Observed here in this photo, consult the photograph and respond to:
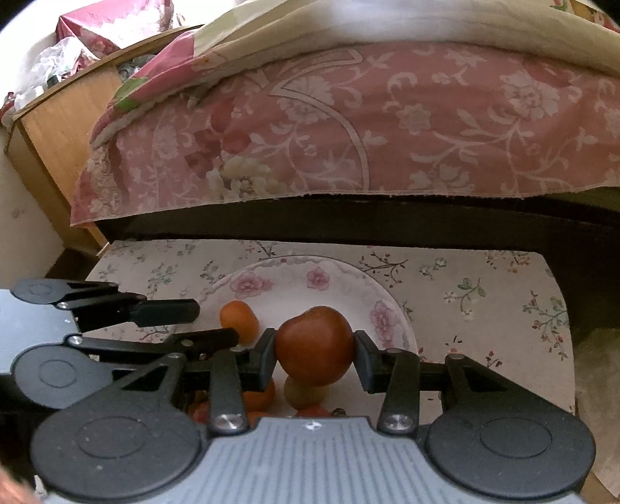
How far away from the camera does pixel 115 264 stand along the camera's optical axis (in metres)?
0.36

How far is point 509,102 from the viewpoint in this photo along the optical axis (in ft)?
0.43

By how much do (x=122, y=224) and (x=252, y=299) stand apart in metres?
0.30

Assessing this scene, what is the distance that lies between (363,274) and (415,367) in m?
0.11

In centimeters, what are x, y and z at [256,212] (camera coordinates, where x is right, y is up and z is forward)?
(-5.5, 5.5, 27.1)

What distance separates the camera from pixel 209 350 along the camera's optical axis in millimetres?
162

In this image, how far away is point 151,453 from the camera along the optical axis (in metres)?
0.04

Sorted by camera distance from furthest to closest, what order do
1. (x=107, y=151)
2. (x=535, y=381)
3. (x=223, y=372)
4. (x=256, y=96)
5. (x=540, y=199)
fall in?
1. (x=107, y=151)
2. (x=256, y=96)
3. (x=540, y=199)
4. (x=535, y=381)
5. (x=223, y=372)

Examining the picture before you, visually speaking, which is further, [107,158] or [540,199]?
[107,158]

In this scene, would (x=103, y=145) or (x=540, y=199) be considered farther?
(x=103, y=145)

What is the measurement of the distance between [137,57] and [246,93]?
91.6 cm

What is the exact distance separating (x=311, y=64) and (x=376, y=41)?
5.3 cm

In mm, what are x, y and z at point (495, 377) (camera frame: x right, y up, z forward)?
(53, -32, 68)

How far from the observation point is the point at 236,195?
0.26m

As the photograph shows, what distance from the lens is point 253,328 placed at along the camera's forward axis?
0.674 ft

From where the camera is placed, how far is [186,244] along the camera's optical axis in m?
0.34

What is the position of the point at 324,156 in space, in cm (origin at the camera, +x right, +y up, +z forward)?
(0.9, 8.6, 21.0)

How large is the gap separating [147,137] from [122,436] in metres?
0.33

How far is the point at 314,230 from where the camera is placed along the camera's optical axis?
263 mm

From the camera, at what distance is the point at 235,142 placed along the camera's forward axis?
0.23 metres

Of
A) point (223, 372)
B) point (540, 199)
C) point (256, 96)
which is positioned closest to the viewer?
point (223, 372)

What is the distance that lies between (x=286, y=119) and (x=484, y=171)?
15.2 centimetres

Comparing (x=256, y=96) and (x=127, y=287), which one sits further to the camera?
(x=127, y=287)
